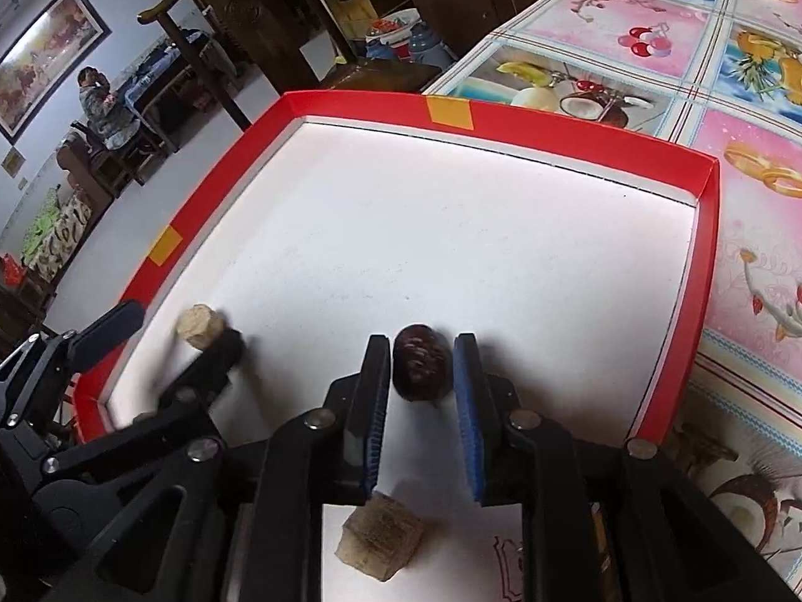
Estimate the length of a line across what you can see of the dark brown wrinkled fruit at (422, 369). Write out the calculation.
Actual size: about 2.5 cm
Edges: (422, 324), (422, 401)
Apparent size = 401 - 324 = 77 px
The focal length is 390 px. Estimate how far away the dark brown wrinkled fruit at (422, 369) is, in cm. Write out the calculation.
Distance from the camera = focal length * actual size / apparent size = 390 * 2.5 / 77 = 12.7 cm
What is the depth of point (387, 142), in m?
0.210
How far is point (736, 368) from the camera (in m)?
0.094
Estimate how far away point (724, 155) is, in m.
0.139
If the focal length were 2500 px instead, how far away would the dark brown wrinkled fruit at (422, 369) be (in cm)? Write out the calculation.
Distance from the camera = focal length * actual size / apparent size = 2500 * 2.5 / 77 = 81.2 cm
